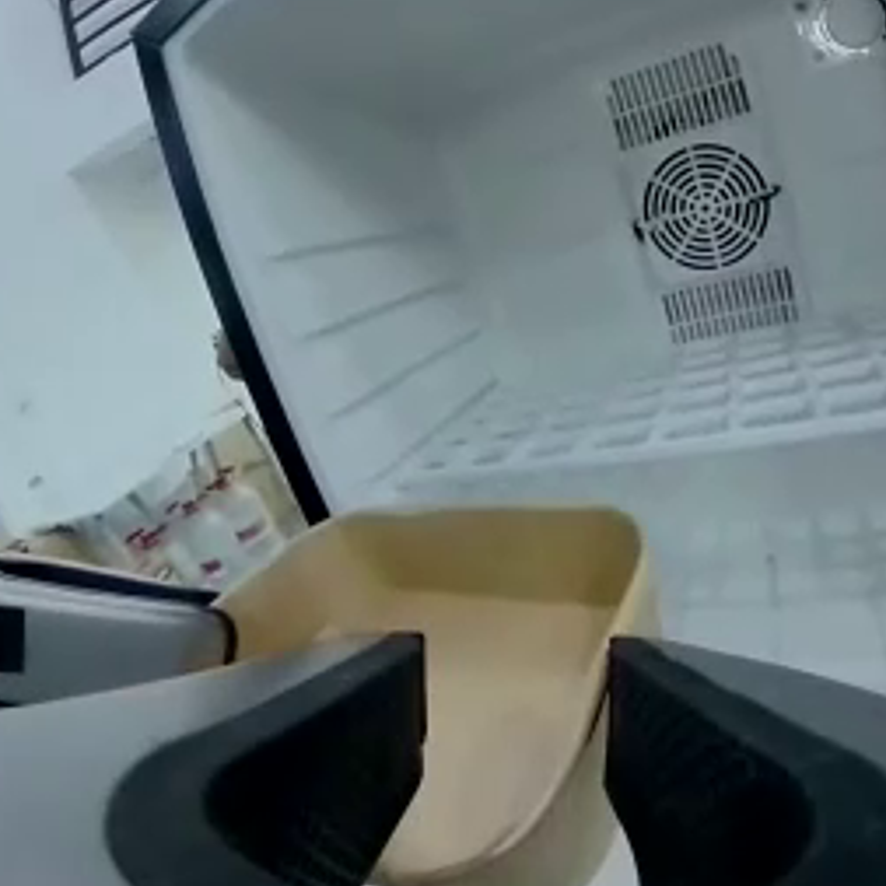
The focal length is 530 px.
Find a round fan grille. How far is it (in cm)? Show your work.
Location: (705, 204)
Opposite edges: (660, 161), (750, 251)
Apparent size = sqrt((750 - 660)^2 + (251 - 161)^2) = 127 px
Physical size ≈ 8.0 cm
Distance from the camera = focal length * physical size / apparent size = 530 * 8.0 / 127 = 33.4 cm
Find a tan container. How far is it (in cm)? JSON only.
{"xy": [520, 597], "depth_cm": 17.6}
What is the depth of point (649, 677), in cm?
9.0
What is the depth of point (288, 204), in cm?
24.5
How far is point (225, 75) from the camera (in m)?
0.211
